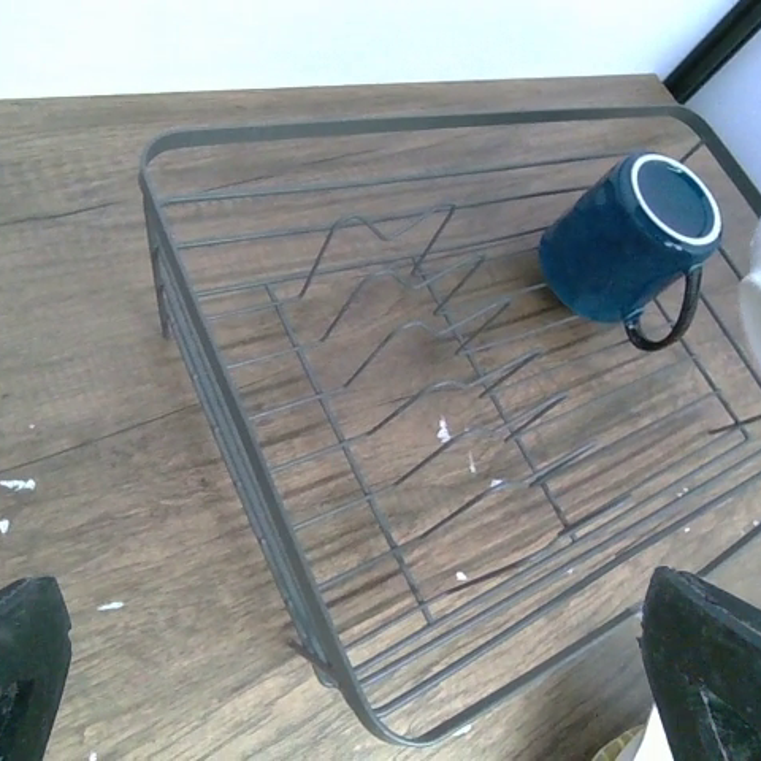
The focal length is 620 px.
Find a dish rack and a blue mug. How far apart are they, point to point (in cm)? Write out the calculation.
Dish rack: at (462, 460), depth ~ 37.9 cm
Blue mug: at (641, 230), depth ~ 37.3 cm
Offset across the image ~ 17.6 cm
Depth offset = 37.9 - 37.3 = 0.6 cm
Distance = sqrt(offset across the image**2 + depth offset**2) = sqrt(17.6**2 + 0.6**2) = 17.6 cm
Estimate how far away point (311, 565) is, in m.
0.318
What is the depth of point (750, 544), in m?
0.436
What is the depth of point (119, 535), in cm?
29.2
